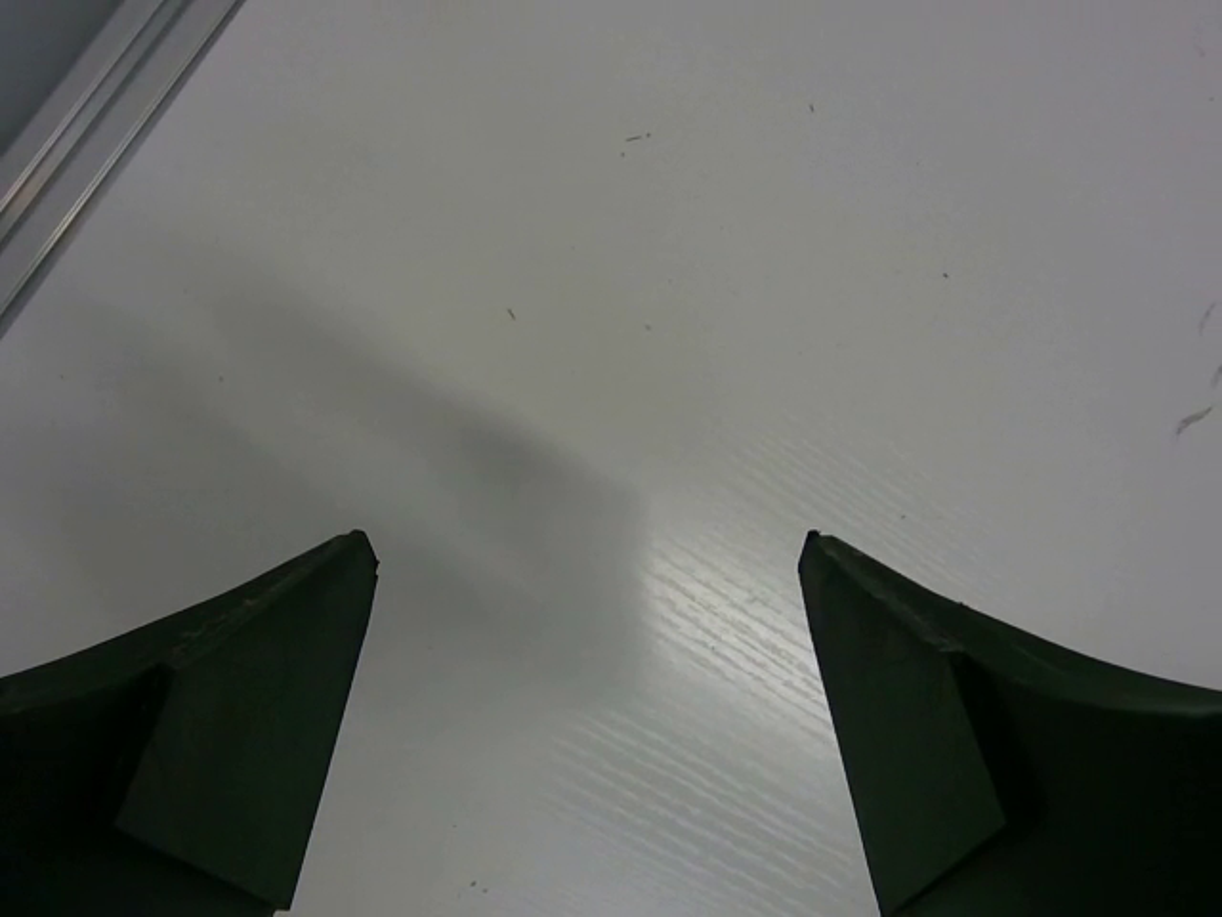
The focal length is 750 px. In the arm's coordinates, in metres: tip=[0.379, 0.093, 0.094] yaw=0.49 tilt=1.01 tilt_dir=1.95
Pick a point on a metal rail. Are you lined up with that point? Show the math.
Metal rail: at (96, 117)
Where the gripper would land if it went straight down: (549, 554)
Offset right in the image ~ -0.138 m
Offset up in the image ~ 0.132 m
Image right, in the arm's axes = (cos(yaw), sin(yaw)) = (cos(0.49), sin(0.49)) = (0.882, 0.471)
Image up, in the arm's axes = (-sin(yaw), cos(yaw)) = (-0.471, 0.882)
Move = offset right * image right + offset up * image up = -0.138 * (0.882, 0.471) + 0.132 * (-0.471, 0.882) = (-0.184, 0.051) m
Goal = tip + move = (0.379, 0.093) + (-0.184, 0.051) = (0.195, 0.144) m
Distance to move = sqrt((-0.184)**2 + 0.051**2) = 0.191 m
Lined up (within 0.02 m)? 0.191 >= 0.02, so no
